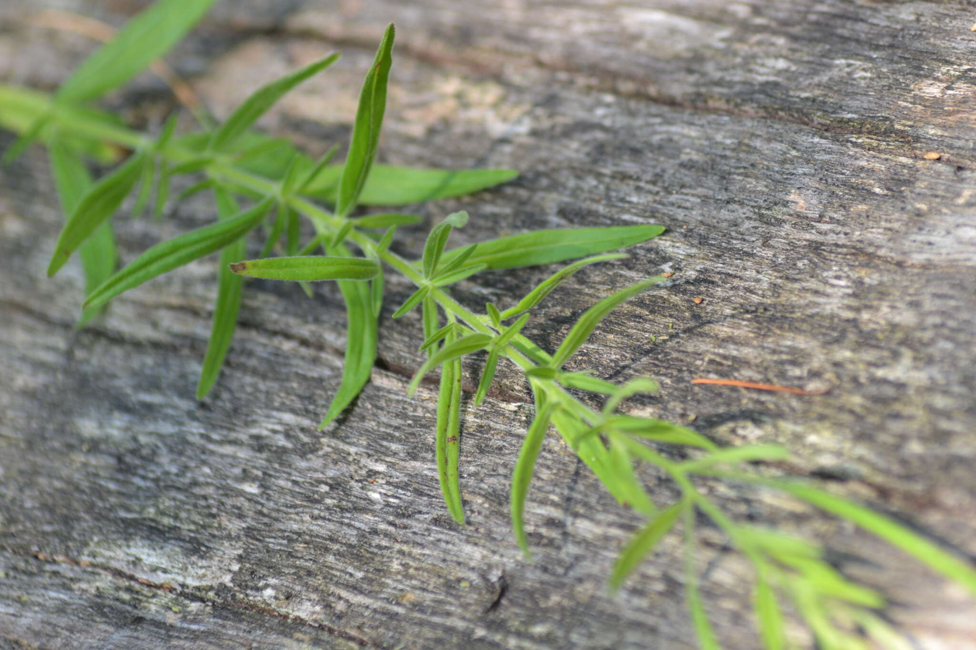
**Question:** How do pixel (595,31) and the narrow lance-shaped leaf at (555,245) compare, which is closer to the camera? Answer in JSON.
**Answer:** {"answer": "narrow lance-shaped leaf at (555,245)"}

**Question:** How do the orange pine needle at (758,386) and pixel (294,393) compare, which is closer to the camera? Answer in JSON.
**Answer:** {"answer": "orange pine needle at (758,386)"}

**Question:** Could you estimate how far pixel (80,408) is from the camera (m)? Answer in JSON.
**Answer:** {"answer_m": 0.174}

**Question:** At what distance from the camera does pixel (343,413) appear (m)? Answer in JSON.
**Answer:** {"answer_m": 0.159}

**Question:** How far would I have to move to get from the narrow lance-shaped leaf at (555,245) to the orange pine needle at (758,386) in a straight line (m)? Answer in JSON.
**Answer:** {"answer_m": 0.046}

**Question:** So how far is pixel (80,408) from pixel (294,393) (m)? Answer in JSON.
**Answer:** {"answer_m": 0.049}

